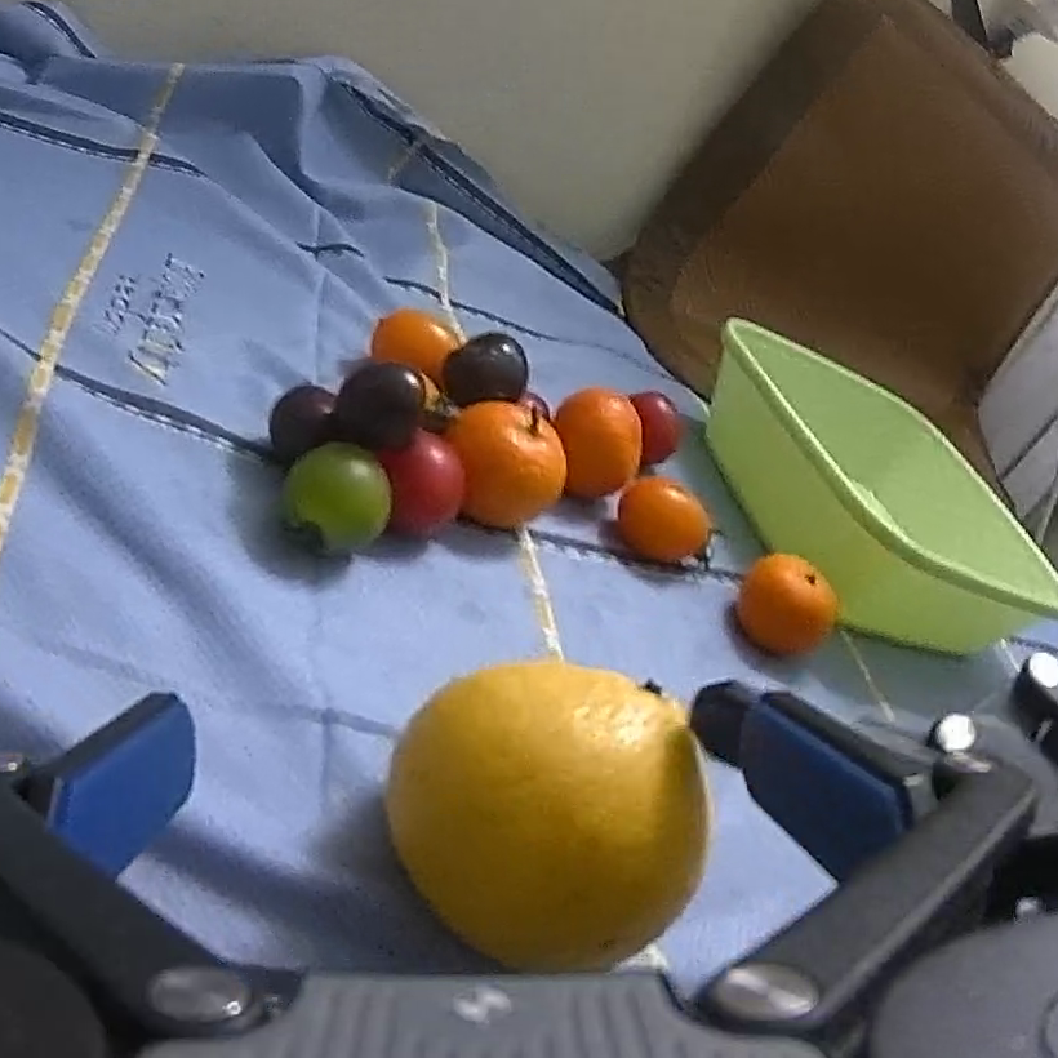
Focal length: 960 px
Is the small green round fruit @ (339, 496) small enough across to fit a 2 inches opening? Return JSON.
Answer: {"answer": true}
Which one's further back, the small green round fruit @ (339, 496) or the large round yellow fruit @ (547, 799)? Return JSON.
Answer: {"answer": "small green round fruit"}
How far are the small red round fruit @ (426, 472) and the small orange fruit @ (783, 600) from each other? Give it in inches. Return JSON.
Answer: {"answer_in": 5.4}
